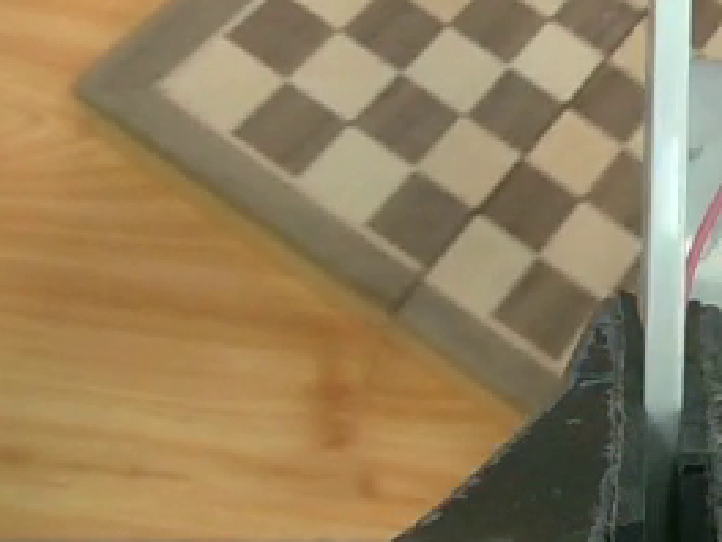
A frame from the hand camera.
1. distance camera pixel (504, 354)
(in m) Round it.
0.42 meters
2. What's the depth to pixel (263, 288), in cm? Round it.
46 centimeters
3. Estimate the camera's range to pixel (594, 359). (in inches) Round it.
5 inches
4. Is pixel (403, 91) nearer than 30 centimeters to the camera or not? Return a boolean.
False
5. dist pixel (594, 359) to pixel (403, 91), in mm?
355 millimeters
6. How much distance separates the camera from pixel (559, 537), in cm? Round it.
8 centimeters
